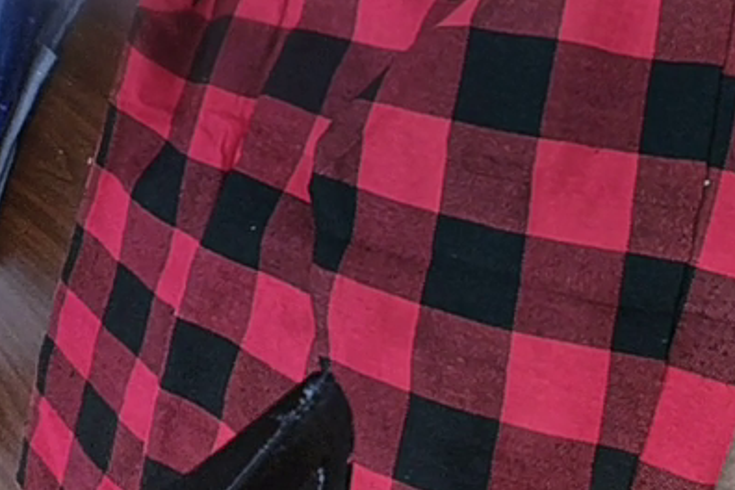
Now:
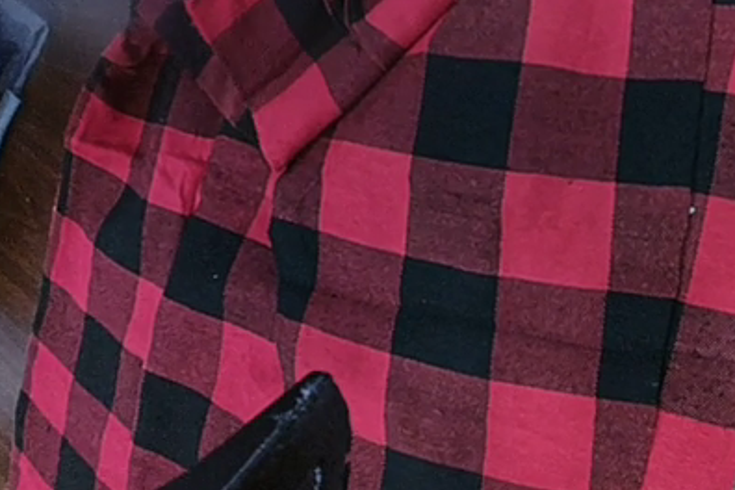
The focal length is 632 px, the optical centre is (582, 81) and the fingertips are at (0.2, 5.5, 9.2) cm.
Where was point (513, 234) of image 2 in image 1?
[541, 197]
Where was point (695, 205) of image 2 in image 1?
[709, 178]
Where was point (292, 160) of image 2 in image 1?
[333, 120]
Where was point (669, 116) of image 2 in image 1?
[690, 95]
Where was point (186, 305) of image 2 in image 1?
[222, 255]
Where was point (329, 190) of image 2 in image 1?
[369, 149]
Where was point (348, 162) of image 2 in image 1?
[388, 124]
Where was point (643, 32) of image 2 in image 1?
[669, 18]
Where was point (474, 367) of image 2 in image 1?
[498, 318]
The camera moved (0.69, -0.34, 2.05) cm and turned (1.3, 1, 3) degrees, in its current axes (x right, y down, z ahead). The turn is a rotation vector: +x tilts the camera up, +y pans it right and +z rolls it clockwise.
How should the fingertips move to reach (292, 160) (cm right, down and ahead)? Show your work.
Same point in image 1: (333, 120)
Lens distortion: too large to triangulate
Depth: about 24.0 cm
Right of the camera: about -12.0 cm
Down from the camera: about 3.3 cm
From the fingertips = (right, down, depth) - fingertips = (-12.0, 3.3, 24.0) - (0.2, 5.5, 9.2) = (-12.2, -2.2, 14.8) cm
Between the fingers? no
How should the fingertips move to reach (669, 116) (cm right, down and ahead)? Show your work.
Same point in image 1: (690, 95)
Lens distortion: small
With the camera's turn undone = (690, 95) rotated by (-1.3, -1, -3) degrees = (680, 104)
Shift in y = 104 - 116 = -12 px
Pixels from centre = 104 - 81 = 23 px
Depth = (focal length * move down - pixels from centre * move ahead) / shift = (632 * (-0.34) - 23 * 2.05) / (-12) = (-214.88 - 47.15) / (-12) = -262.03 / (-12) = 21.8 cm
Right of the camera = (x - centre x) * depth / focal length = (669 - 582) * 21.8 / 632 = 3.0 cm
Down from the camera = (y - centre y) * depth / focal length = (116 - 81) * 21.8 / 632 = 1.2 cm
From the fingertips = (right, down, depth) - fingertips = (3.0, 1.2, 21.8) - (0.2, 5.5, 9.2) = (2.8, -4.3, 12.6) cm
Between the fingers? no
